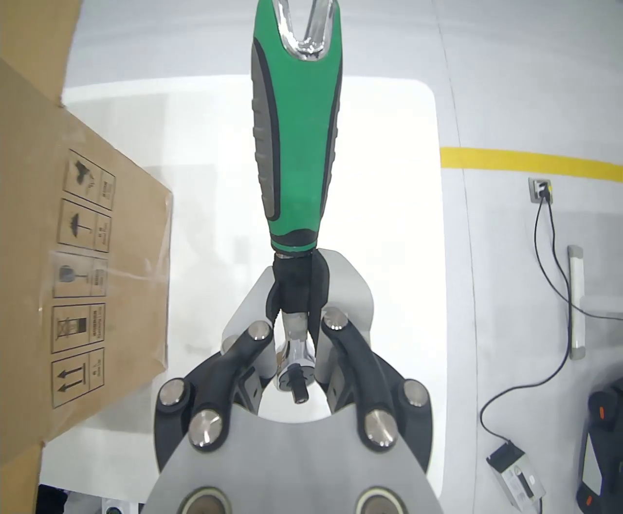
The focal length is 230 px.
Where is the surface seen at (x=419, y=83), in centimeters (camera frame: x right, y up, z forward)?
(17.0, 25.7, 33.4)

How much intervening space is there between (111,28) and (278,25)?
1.740 metres

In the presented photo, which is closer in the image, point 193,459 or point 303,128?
point 193,459

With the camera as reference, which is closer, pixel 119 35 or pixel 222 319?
pixel 222 319

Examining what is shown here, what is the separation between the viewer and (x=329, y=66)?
0.205 feet

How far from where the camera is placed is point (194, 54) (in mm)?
1022

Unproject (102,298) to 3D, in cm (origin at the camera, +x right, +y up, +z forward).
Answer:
(-17.5, -3.7, 19.5)

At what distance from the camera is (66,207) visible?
6.35 inches

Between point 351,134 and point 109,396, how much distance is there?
39.6 cm

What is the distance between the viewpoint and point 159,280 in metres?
0.280

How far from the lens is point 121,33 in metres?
1.027

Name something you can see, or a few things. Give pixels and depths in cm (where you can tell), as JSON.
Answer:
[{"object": "ratchet wrench", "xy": [298, 146], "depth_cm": 7.4}, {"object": "black cable", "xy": [554, 241]}]

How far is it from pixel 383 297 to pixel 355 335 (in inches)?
9.49

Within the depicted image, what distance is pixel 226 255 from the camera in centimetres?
30.5

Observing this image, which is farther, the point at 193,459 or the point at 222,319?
the point at 222,319

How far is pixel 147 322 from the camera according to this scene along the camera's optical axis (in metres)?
0.256

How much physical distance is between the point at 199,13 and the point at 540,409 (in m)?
2.316

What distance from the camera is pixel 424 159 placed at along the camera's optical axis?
32.3 centimetres
